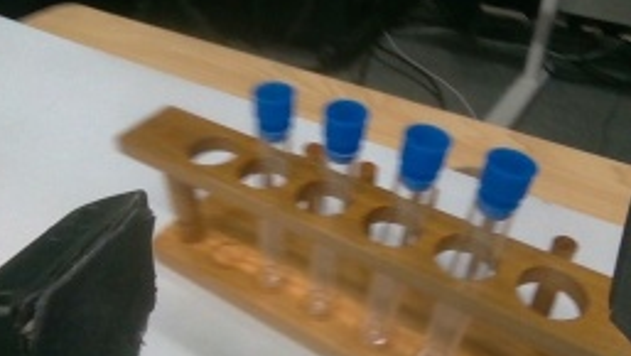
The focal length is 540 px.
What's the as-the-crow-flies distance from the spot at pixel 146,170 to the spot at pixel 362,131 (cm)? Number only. 22.6
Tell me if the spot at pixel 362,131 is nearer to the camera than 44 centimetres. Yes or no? yes
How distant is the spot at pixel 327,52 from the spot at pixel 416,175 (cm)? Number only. 163.4
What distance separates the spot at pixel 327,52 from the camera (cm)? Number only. 176.0
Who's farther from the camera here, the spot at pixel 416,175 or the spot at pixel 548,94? spot at pixel 548,94
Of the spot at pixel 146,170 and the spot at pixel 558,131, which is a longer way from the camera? spot at pixel 558,131
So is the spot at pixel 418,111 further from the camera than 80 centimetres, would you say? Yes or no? no
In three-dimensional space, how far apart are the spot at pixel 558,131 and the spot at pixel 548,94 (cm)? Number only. 20.3
